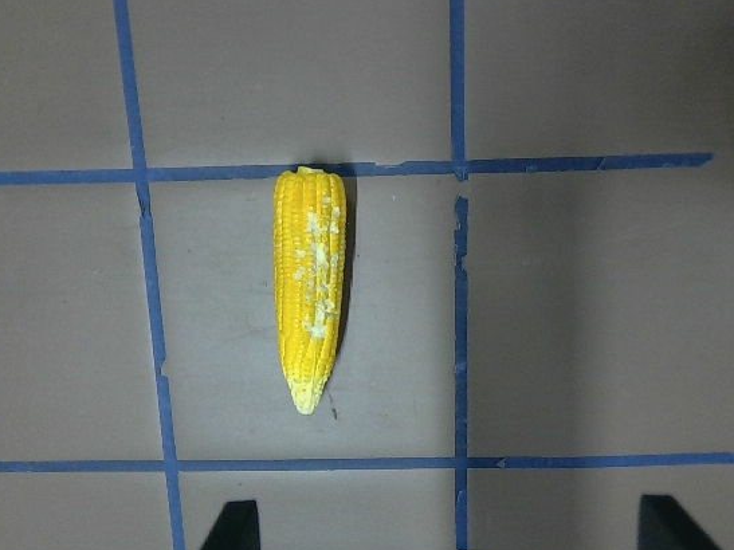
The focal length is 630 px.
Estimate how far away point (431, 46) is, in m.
0.443
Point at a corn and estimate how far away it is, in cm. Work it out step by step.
Pixel: (309, 219)
Opposite edges: (309, 168), (309, 413)
Size in the image = 413 - 168 = 245 px
Actual size ~ 18.3 cm
Depth = focal length * actual size / size in the image = 630 * 18.3 / 245 = 47.1 cm
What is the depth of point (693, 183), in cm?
46.2
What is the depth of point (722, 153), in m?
0.456
